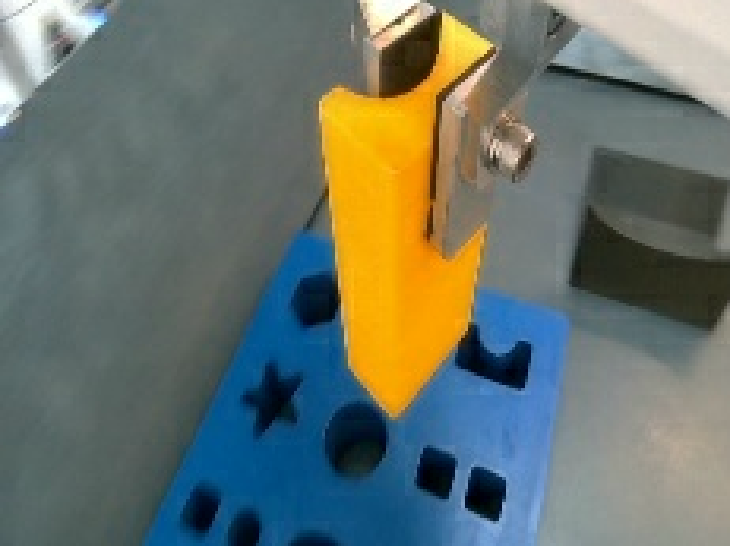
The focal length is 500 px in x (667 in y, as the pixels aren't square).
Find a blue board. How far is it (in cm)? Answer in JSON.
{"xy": [330, 541], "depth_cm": 30.7}
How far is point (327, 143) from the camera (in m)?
0.135
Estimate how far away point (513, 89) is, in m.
0.111
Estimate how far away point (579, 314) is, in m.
0.422
